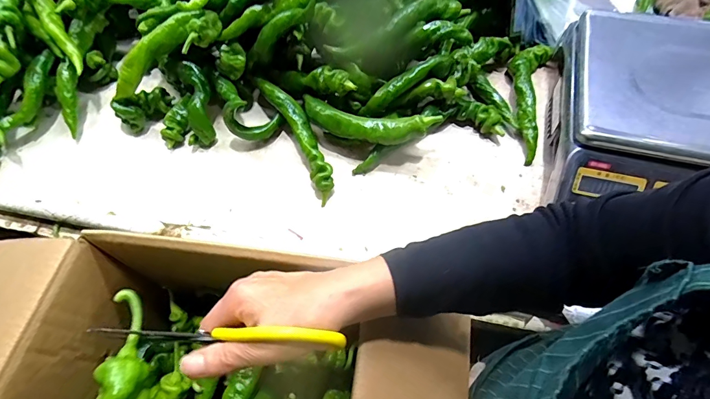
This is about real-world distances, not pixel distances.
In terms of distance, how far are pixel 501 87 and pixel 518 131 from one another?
10.9cm

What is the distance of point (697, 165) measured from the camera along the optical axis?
432 mm

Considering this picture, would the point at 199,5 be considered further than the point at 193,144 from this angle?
No

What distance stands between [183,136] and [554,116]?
1.798ft

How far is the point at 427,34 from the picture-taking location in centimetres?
53.0

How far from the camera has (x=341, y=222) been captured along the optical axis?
54.9cm

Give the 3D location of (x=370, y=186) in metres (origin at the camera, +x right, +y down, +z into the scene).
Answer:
(0.023, -0.018, 0.568)

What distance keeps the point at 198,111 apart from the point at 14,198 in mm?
276

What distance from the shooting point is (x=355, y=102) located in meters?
0.577

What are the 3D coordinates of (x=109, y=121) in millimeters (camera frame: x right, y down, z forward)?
(-396, -126, 631)

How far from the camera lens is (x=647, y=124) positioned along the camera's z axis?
45.5 cm

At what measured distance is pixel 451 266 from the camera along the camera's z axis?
301 mm

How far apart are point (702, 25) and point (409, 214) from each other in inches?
17.87

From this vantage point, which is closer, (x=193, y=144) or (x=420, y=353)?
(x=420, y=353)

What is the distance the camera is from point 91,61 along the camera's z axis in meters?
0.624

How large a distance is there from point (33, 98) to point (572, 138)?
75.8 cm

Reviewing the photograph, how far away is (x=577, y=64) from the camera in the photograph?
0.512 meters

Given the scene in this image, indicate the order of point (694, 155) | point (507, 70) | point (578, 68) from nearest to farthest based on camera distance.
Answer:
point (694, 155)
point (578, 68)
point (507, 70)

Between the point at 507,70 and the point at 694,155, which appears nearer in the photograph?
the point at 694,155

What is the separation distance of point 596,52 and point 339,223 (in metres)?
0.403

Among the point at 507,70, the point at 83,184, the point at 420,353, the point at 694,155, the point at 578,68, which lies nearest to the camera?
the point at 420,353

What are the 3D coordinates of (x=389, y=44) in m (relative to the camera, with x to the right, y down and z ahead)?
(0.048, -0.214, 0.538)

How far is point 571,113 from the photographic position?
1.602 feet
